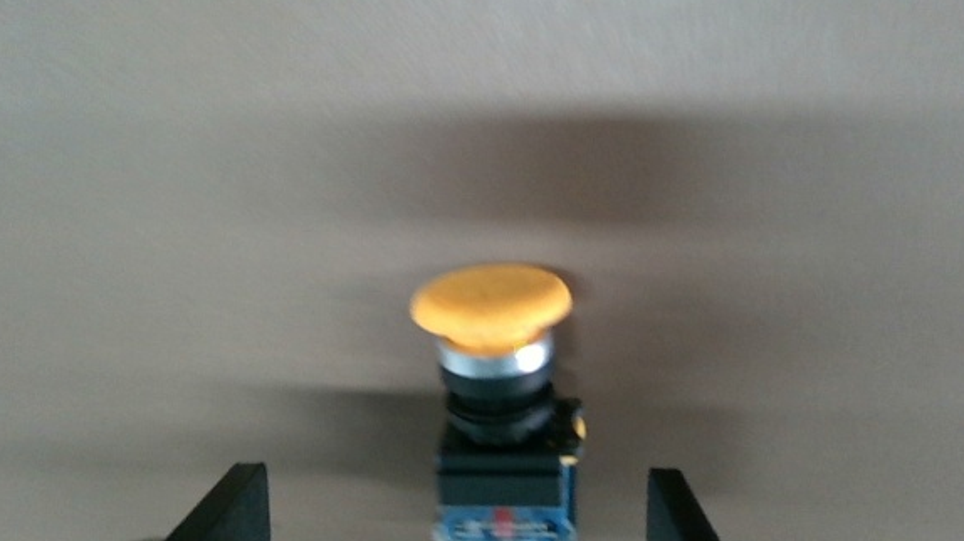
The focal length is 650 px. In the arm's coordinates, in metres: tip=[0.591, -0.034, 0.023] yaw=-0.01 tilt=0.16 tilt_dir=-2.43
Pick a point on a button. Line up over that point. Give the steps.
Button: at (497, 424)
Where the gripper would land: (463, 483)
Gap right in the picture ≈ 0.009 m
Gap up in the picture ≈ 0.016 m
Picture right, in the arm's axes = (cos(yaw), sin(yaw)) = (cos(-0.01), sin(-0.01)) = (1.000, -0.010)
Picture up, in the arm's axes = (-sin(yaw), cos(yaw)) = (0.010, 1.000)
Move = gap right × picture right + gap up × picture up = 0.009 × (1.000, -0.010) + 0.016 × (0.010, 1.000) = (0.009, 0.016) m
Target = tip + move = (0.591, -0.034) + (0.009, 0.016) = (0.600, -0.018) m
Distance to move = √(0.009² + 0.016²) = 0.018 m
Lined up already (within 0.02 m)? 0.018 < 0.02, so yes
